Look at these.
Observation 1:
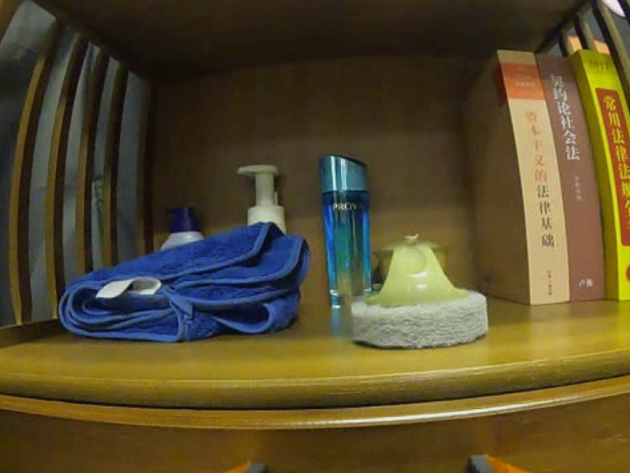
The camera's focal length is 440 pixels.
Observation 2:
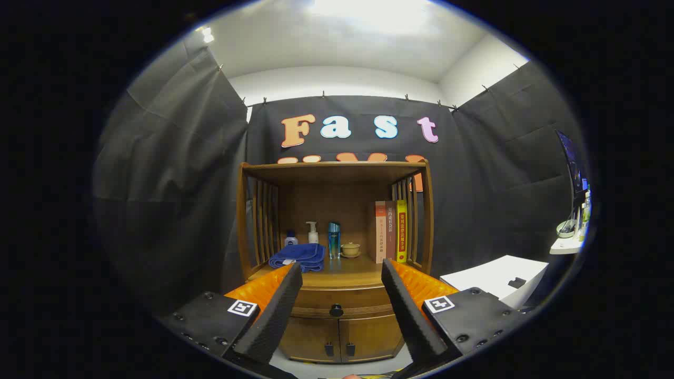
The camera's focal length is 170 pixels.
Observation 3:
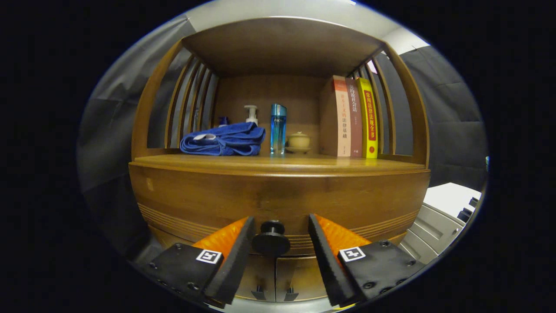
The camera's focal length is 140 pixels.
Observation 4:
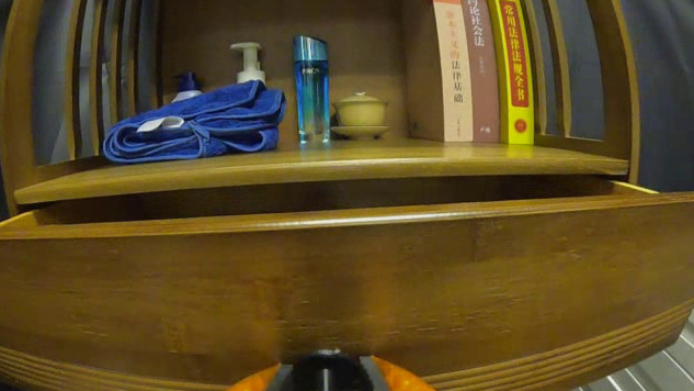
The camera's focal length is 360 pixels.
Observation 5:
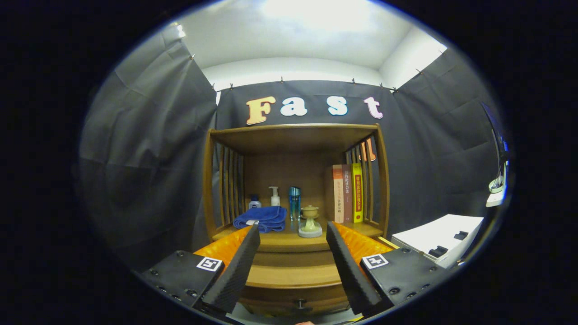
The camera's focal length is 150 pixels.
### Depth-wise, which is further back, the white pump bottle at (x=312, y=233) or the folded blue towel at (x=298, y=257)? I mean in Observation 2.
The white pump bottle.

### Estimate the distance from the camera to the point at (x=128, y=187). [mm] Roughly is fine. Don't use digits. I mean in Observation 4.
Two hundred thirty-five millimetres.

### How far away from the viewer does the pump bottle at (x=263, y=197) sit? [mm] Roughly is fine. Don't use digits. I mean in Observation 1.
Five hundred twenty-four millimetres.

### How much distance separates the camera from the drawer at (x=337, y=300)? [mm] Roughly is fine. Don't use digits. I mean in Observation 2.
Four hundred twenty-one millimetres.

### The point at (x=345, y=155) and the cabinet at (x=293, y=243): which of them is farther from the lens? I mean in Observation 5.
The point at (x=345, y=155).

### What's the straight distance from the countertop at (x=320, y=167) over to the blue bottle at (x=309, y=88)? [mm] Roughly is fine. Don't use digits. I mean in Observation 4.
Three hundred thirty-eight millimetres.

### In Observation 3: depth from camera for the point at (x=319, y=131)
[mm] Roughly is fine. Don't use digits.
Five hundred twenty-seven millimetres.

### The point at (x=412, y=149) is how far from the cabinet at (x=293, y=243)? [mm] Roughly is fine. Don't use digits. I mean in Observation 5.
One thousand six hundred fifty-three millimetres.

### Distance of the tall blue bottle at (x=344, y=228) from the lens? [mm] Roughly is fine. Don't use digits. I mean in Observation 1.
Four hundred ninety-one millimetres.

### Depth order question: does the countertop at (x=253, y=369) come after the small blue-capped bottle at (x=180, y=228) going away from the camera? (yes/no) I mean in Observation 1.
No.

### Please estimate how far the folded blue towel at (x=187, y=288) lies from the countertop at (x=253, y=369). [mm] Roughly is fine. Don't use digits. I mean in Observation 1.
One hundred thirty-three millimetres.

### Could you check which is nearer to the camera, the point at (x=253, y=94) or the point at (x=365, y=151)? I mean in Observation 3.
The point at (x=365, y=151).

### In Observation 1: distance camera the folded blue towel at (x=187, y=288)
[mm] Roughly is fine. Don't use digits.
Three hundred eight millimetres.

